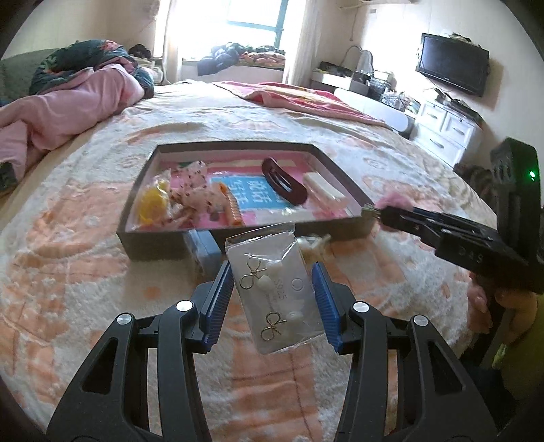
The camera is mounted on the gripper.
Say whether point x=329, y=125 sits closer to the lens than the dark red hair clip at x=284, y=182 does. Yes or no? No.
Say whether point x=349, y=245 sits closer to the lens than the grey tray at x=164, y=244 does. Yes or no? No.
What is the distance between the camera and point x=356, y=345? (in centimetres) 6.2 centimetres.
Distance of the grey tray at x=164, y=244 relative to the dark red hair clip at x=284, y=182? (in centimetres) 18.8 centimetres.
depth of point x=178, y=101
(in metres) 0.771 metres.
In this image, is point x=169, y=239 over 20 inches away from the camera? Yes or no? No.
